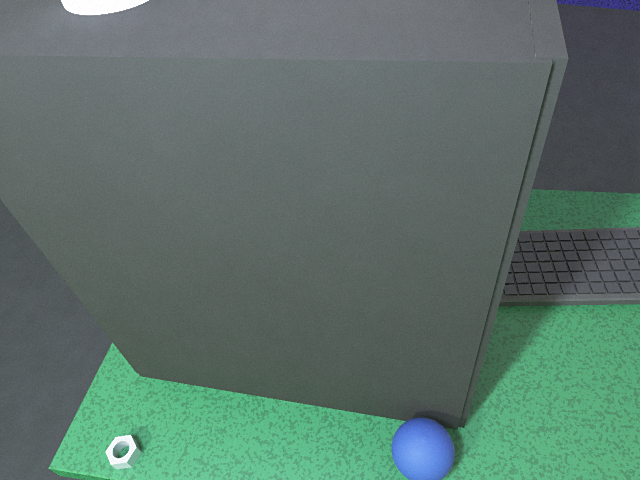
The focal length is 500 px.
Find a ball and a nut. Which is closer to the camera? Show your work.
Ball: at (423, 449), depth: about 51.0 cm
Nut: at (117, 448), depth: about 60.2 cm
Comparison: 51.0 < 60.2
Closer: ball
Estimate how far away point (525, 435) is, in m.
0.572
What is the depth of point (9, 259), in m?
1.848
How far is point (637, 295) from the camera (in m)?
0.663
